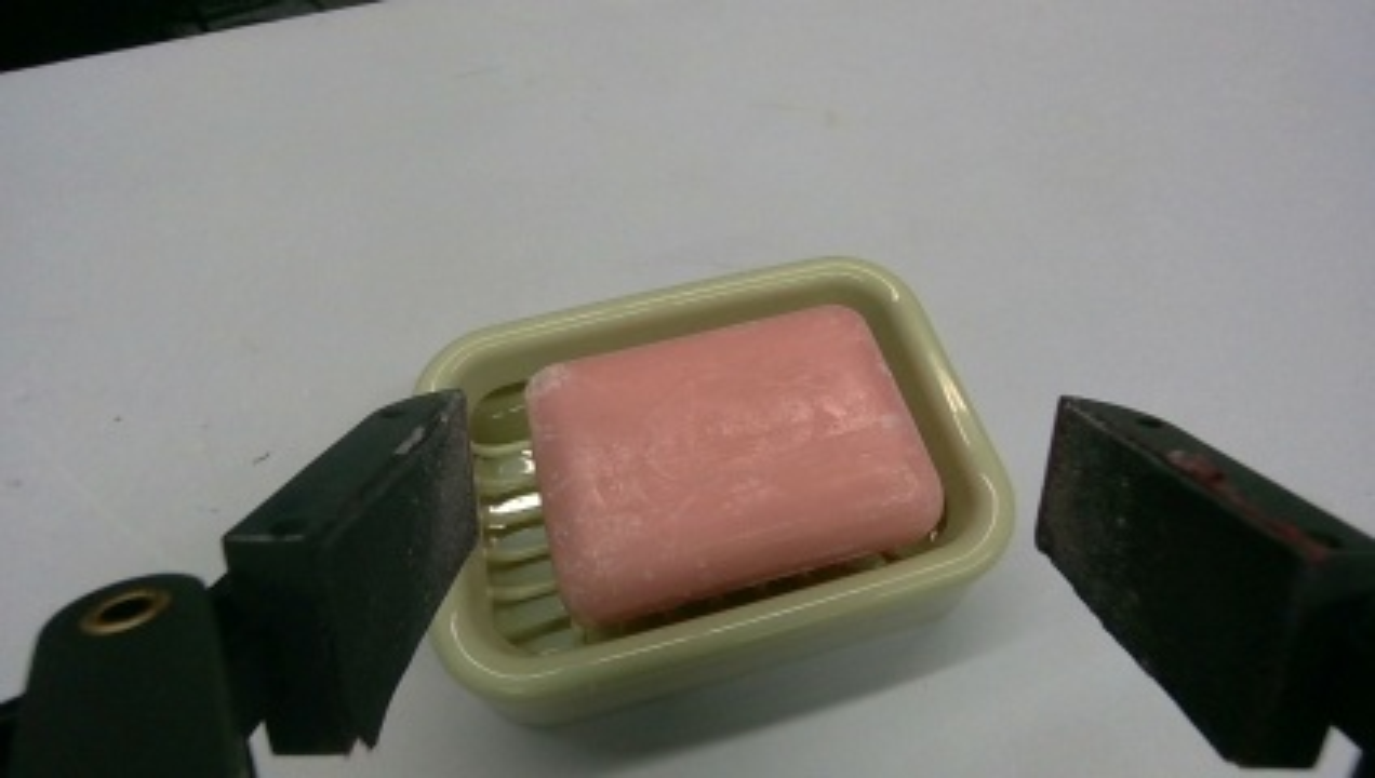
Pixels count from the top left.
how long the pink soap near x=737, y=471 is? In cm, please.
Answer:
7.4
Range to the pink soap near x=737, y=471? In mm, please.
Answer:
135
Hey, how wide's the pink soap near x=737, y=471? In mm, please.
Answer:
51
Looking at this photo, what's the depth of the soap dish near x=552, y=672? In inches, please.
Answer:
5.1
